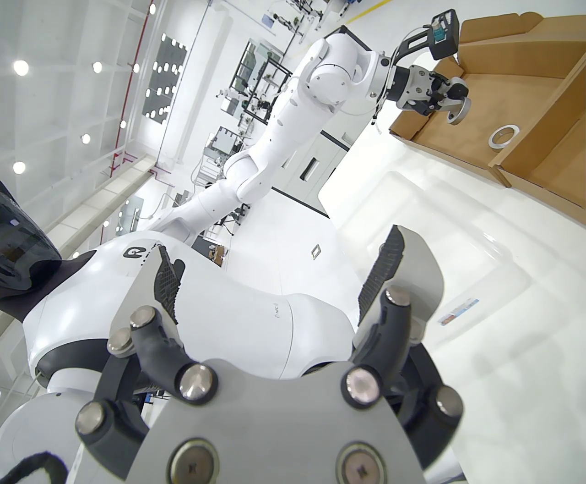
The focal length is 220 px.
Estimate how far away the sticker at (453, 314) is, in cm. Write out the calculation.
Actual size ~ 6.8 cm
Edges: (440, 324), (476, 298)
Size in pixels = sqrt((476 - 440)**2 + (324 - 298)**2) = 44 px
Depth = focal length * actual size / size in pixels = 220 * 6.8 / 44 = 34.0 cm
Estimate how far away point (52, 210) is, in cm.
396.5
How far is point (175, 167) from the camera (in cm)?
552.3
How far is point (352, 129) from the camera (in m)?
0.999
